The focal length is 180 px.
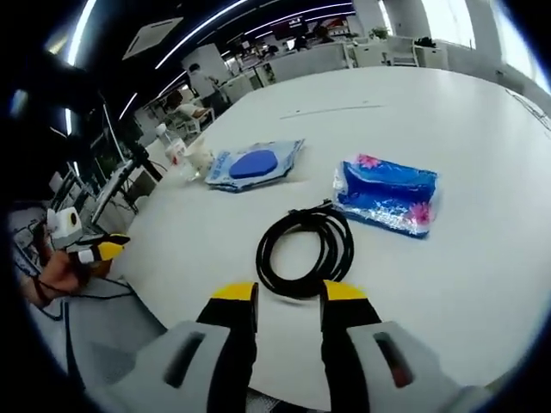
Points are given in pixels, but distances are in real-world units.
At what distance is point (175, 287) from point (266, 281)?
17.4 cm

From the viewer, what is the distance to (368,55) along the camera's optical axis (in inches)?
79.96

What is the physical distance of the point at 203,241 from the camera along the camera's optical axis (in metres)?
0.279

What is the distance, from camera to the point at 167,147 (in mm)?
363

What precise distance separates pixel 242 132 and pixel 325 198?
0.408m

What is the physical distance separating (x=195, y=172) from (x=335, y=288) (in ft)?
1.486

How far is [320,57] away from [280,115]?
76.0 centimetres

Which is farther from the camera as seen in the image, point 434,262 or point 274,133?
point 274,133

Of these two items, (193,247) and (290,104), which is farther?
(290,104)

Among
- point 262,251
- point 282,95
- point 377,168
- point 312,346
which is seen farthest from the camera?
point 282,95

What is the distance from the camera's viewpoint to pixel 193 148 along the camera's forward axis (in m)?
0.392

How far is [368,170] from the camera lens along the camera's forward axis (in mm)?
239

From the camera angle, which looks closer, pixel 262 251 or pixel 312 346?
pixel 312 346

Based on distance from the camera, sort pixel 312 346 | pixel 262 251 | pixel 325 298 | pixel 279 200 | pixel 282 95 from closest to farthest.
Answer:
pixel 325 298 → pixel 312 346 → pixel 262 251 → pixel 279 200 → pixel 282 95

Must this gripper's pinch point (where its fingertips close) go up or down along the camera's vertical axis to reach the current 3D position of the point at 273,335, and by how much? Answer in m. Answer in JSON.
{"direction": "down", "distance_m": 0.085}

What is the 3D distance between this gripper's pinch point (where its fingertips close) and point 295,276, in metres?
0.069

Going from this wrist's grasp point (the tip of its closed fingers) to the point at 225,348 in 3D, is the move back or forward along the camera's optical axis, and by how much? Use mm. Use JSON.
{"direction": "back", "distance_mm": 86}

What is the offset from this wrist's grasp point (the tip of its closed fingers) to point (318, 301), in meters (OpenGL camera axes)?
(0.023, -0.047, -0.036)

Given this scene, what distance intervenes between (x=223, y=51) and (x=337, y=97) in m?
4.868

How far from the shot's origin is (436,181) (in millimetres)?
154

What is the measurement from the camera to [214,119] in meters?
2.669

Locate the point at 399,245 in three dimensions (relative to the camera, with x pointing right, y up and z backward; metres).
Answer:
(0.125, -0.048, -0.167)

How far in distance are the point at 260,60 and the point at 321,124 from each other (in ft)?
12.147

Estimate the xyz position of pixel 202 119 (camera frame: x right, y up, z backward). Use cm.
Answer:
(-122.0, 122.7, -232.1)

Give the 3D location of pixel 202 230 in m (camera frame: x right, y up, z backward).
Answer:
(-0.145, -0.051, -0.298)

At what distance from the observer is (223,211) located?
31.0 centimetres

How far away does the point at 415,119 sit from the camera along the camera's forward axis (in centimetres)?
29.3
